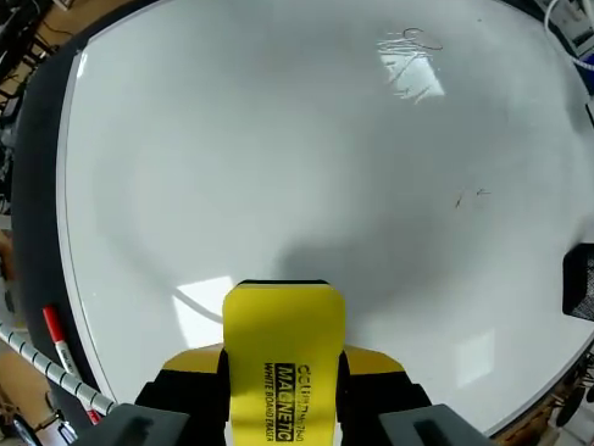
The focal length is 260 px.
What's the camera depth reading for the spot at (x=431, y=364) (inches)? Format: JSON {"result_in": 6.3}
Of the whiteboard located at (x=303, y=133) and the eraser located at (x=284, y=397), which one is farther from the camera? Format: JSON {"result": "whiteboard"}
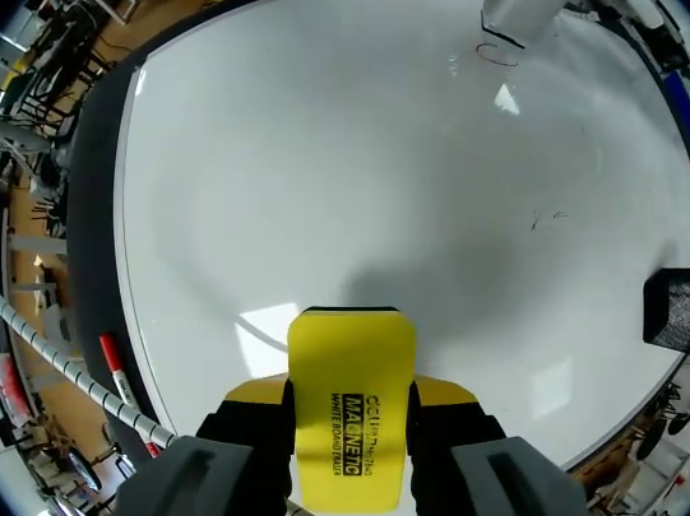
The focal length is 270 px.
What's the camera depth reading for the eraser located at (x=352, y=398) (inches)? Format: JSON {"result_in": 3.4}
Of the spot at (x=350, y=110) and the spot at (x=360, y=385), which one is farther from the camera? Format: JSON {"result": "spot at (x=350, y=110)"}
